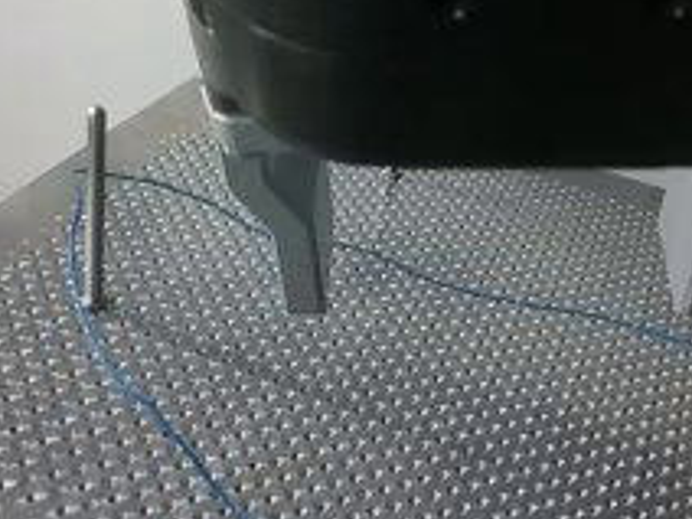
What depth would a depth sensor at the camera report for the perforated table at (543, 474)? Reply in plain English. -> It's roughly 66.0 cm from the lens.
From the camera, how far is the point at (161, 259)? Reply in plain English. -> It's about 79.5 cm away.
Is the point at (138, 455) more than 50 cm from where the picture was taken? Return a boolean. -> true
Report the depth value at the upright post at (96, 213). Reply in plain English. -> Close to 69.2 cm.
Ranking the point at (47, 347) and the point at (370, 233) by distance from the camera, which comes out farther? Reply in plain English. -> The point at (370, 233) is the farther one.
